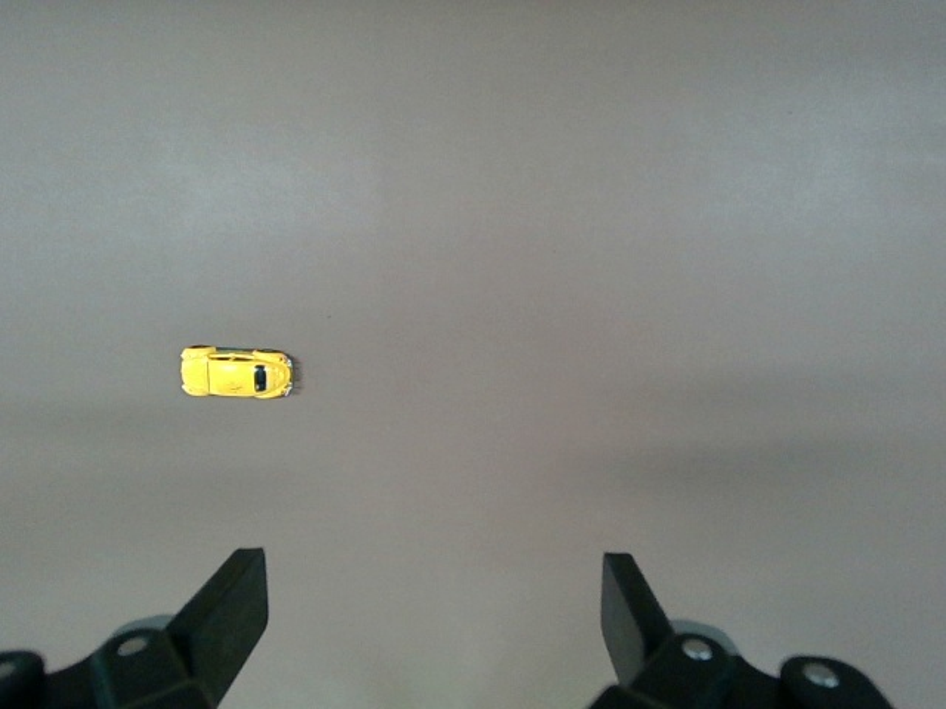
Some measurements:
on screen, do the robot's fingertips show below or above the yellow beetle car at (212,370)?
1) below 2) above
1) below
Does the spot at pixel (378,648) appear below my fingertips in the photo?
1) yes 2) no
1) yes
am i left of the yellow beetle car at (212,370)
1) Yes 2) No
2) No
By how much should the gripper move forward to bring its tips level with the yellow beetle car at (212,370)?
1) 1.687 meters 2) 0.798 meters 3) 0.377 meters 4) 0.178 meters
3) 0.377 meters
